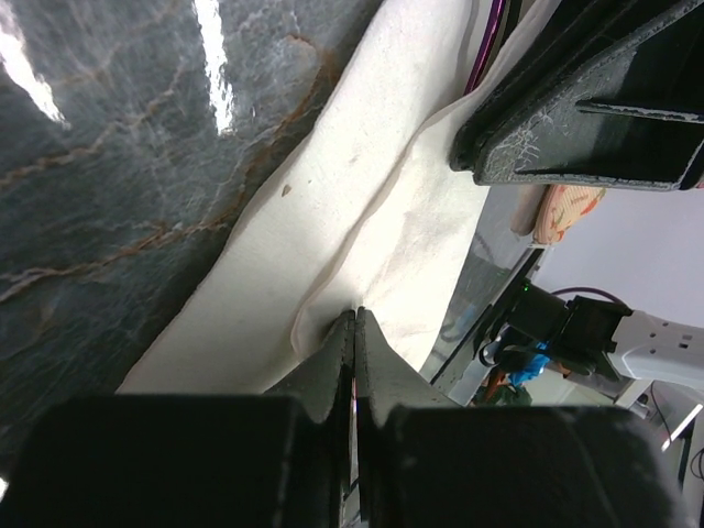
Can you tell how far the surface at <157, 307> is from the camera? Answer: 78 millimetres.
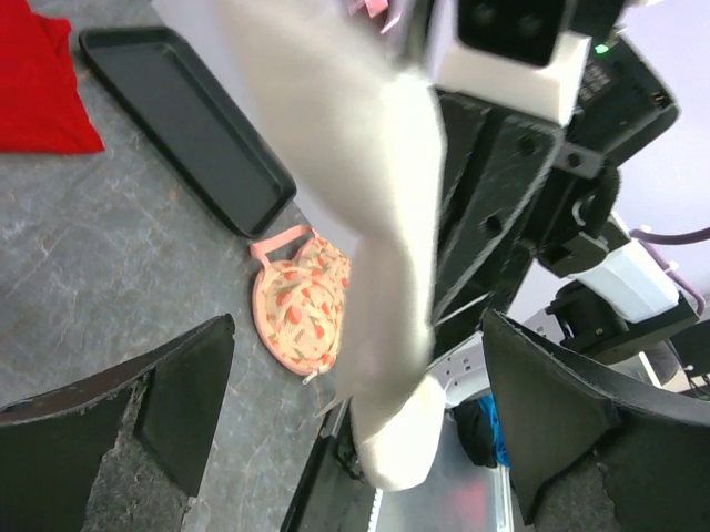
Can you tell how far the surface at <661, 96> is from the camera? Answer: 217 millimetres.
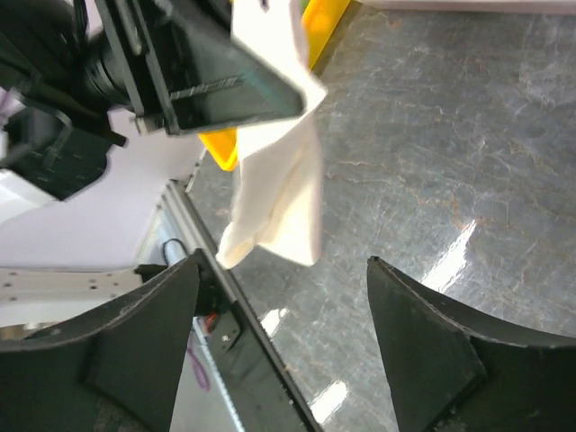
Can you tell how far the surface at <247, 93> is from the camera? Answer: 189 millimetres.
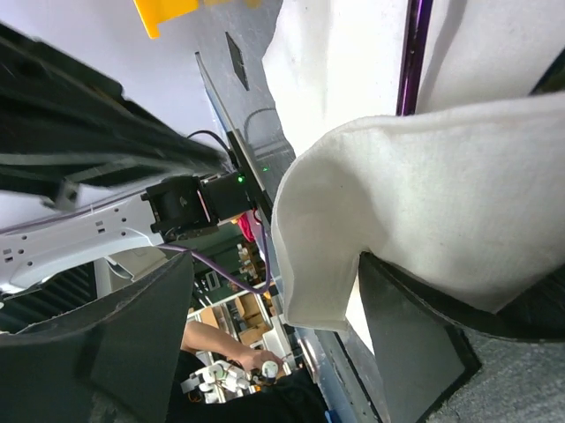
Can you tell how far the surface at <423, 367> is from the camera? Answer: 84 millimetres.
